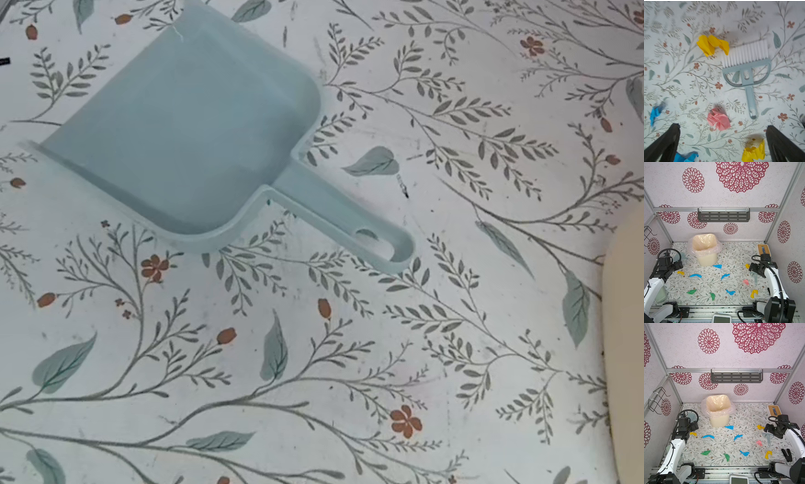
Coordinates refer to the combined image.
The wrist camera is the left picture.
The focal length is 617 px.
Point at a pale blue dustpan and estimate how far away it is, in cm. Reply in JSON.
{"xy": [195, 128], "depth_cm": 33.3}
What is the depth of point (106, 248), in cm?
30.4
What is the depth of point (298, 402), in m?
0.29
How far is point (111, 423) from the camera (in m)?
0.27
